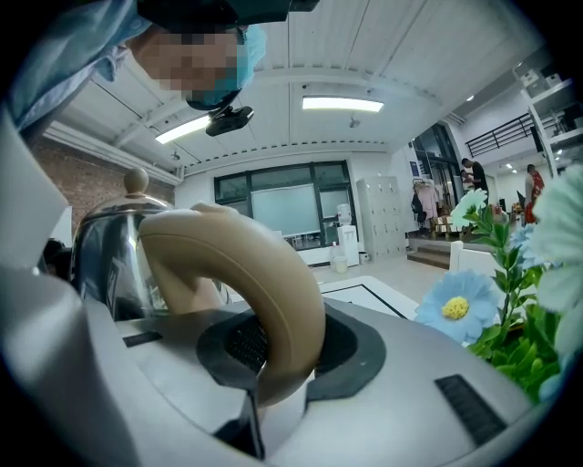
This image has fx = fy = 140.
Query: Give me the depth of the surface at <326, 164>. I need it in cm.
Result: About 339.6 cm
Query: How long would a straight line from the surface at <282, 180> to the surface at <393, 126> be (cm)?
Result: About 290.0 cm
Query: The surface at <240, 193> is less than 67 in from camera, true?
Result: No
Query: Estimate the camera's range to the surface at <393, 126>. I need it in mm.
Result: About 2198 mm
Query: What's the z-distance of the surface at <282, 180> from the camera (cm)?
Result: About 338.3 cm
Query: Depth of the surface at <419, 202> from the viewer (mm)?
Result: About 2759 mm
